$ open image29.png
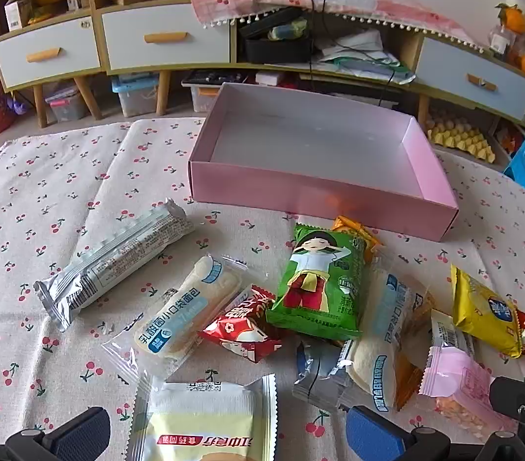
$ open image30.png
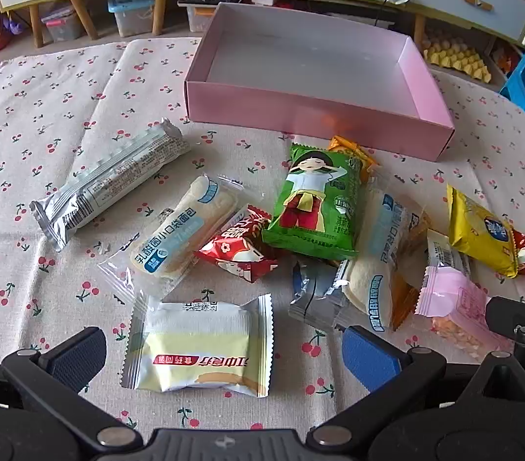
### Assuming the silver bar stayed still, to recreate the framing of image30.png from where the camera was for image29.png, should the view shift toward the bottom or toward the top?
toward the bottom

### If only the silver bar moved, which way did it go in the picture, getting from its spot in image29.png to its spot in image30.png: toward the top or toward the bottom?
toward the top

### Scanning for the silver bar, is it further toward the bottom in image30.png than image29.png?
no

